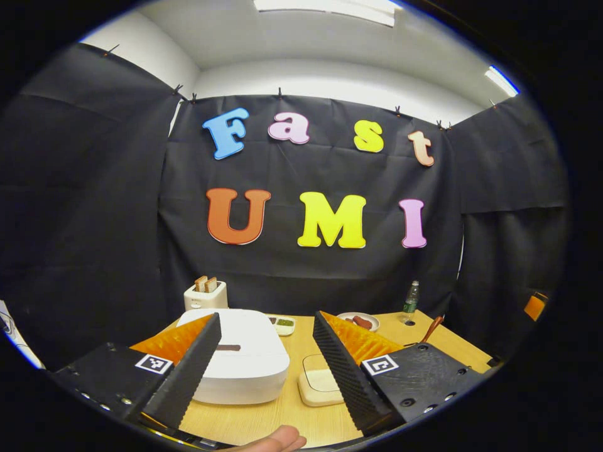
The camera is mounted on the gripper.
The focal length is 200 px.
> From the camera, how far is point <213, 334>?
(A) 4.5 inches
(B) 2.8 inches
(A)
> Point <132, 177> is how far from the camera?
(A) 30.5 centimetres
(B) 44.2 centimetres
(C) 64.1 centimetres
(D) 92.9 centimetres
(C)
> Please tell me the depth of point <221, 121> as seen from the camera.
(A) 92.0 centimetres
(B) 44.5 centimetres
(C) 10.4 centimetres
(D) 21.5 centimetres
(A)
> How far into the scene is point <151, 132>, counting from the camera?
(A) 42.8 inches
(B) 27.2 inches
(B)
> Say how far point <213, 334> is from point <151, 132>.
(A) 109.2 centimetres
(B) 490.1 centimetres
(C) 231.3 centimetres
(A)
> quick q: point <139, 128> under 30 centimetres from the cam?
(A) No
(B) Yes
(A)
